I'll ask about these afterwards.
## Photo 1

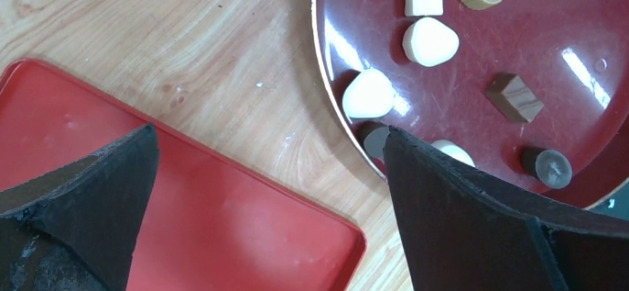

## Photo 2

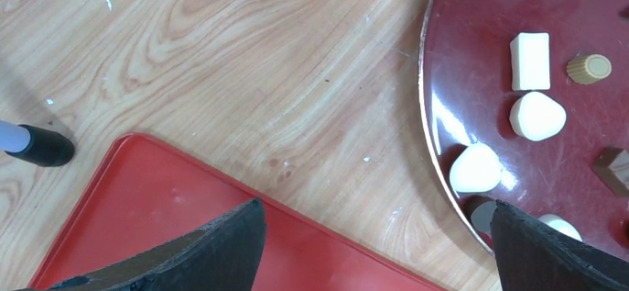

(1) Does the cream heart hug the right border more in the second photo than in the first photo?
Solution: yes
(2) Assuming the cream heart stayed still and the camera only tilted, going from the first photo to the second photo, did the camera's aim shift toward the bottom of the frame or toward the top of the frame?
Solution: toward the top of the frame
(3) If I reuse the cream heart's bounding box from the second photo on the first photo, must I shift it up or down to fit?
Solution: up
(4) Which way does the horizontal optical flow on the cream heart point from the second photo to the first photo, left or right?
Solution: left
